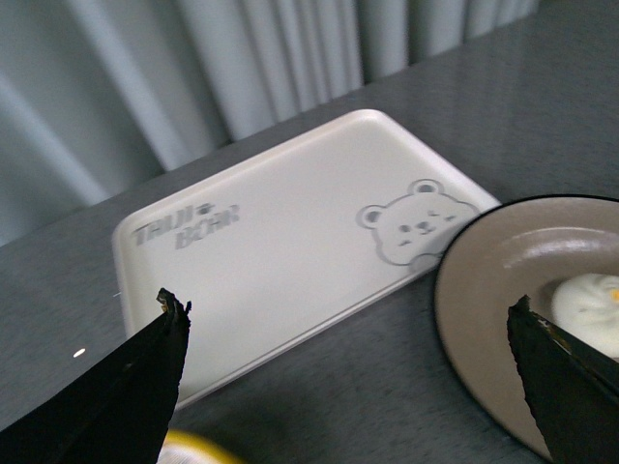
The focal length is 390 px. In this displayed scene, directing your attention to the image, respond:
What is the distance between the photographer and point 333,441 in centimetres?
28.8

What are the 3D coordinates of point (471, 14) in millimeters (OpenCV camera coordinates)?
(263, -360, 618)

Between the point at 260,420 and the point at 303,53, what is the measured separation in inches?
17.63

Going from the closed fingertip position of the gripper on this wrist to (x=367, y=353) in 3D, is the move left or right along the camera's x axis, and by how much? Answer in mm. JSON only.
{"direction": "right", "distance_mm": 41}

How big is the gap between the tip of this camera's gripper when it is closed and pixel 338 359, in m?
0.242

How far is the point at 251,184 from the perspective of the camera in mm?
512

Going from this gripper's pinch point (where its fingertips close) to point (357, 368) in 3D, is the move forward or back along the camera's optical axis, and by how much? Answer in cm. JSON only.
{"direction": "forward", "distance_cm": 21.9}

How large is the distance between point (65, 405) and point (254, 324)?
11.96 inches

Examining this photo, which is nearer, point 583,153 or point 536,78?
point 583,153

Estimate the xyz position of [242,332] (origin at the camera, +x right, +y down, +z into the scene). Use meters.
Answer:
(-0.062, 0.088, 0.359)

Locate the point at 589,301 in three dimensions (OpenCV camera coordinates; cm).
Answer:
(19.6, 4.4, 26.7)

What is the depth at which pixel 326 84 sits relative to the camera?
1.879ft

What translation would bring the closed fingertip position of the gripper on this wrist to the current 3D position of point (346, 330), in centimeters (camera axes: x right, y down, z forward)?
(2.5, 6.1, 24.3)

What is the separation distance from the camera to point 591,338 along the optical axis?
25.8 cm

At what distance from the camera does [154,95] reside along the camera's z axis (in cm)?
47.9

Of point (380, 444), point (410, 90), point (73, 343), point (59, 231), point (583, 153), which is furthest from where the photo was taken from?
point (410, 90)

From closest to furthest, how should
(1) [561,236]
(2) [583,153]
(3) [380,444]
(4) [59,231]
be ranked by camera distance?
1. (3) [380,444]
2. (1) [561,236]
3. (2) [583,153]
4. (4) [59,231]

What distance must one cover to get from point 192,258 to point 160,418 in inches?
14.61

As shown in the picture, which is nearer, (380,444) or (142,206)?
(380,444)

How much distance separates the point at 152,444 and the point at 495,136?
0.495m

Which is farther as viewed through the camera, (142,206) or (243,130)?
(243,130)

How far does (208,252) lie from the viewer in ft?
1.458

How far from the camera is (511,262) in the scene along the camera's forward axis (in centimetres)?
32.1

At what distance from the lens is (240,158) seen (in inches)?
21.89

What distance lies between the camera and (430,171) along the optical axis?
0.457 metres

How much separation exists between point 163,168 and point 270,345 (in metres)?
0.351

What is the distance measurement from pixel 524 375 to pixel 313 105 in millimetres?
550
